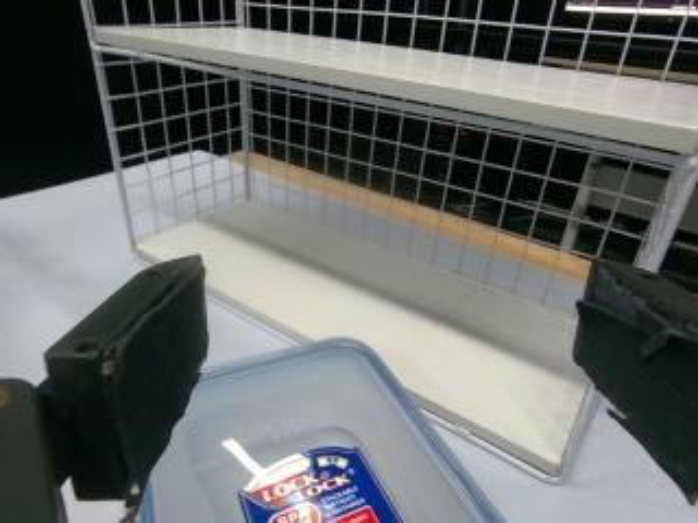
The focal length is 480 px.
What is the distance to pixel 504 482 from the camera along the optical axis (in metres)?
0.266

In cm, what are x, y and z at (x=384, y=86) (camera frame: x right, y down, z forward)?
(1.8, -8.8, 23.8)

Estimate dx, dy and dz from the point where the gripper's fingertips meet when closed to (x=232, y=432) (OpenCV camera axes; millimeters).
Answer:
(-57, 66, 88)

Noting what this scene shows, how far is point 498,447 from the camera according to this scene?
0.281 m

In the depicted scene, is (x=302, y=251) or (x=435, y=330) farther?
(x=302, y=251)

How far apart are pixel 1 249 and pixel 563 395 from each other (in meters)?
0.497

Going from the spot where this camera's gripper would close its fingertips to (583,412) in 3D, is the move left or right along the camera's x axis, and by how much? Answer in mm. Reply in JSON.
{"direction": "right", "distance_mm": 124}

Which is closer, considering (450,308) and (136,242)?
(450,308)

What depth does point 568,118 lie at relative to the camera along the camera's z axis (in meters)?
0.196

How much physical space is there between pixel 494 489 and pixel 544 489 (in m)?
0.029

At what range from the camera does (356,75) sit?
244 millimetres

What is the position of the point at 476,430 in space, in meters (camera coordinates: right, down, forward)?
(0.076, 0.101, 0.285)

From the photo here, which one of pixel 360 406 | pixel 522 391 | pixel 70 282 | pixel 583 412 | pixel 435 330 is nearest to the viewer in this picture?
pixel 360 406

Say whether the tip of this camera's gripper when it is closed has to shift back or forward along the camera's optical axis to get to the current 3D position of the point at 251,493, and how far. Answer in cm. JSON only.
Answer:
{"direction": "forward", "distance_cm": 6.3}

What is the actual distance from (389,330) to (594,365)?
0.274 meters

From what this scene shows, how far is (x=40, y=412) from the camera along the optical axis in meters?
0.060

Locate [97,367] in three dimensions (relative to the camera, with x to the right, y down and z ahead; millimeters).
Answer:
(-34, 14, 63)

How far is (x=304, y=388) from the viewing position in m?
0.226

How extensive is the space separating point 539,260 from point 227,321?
31.5 cm

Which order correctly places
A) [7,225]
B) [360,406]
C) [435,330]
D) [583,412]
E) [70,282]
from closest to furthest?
[360,406], [583,412], [435,330], [70,282], [7,225]

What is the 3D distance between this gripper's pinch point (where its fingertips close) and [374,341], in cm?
23.7

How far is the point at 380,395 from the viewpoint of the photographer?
0.740 ft

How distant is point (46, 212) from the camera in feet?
1.699

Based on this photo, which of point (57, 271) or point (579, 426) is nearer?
point (579, 426)

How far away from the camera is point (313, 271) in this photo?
1.387 ft

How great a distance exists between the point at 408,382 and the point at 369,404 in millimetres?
95

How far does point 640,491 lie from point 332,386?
0.620 feet
